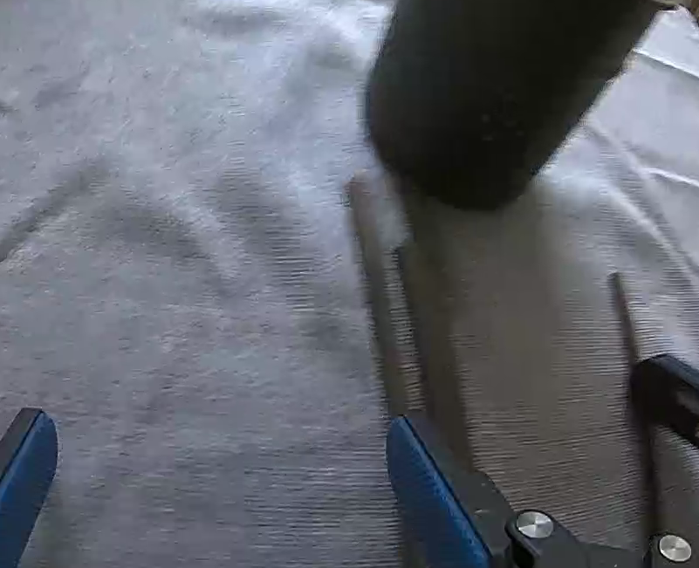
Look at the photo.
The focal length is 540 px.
### Is the distance from the camera to the spot at pixel x=152, y=390 greater than the distance to the spot at pixel x=195, y=106?
no

### Distance of the spot at pixel x=290, y=408 from the lens? Answer in cm.
13.9 centimeters

### distance the spot at pixel x=87, y=502 and the spot at pixel x=455, y=258
Answer in cm.
13.3 centimeters

### How far is the spot at pixel x=455, y=258 from me, looking through this camera? Answer in cm.
17.8 centimeters

### Checking: how far is the spot at pixel x=87, y=502 from my camera right now? Answer in cm.
11.1 centimeters

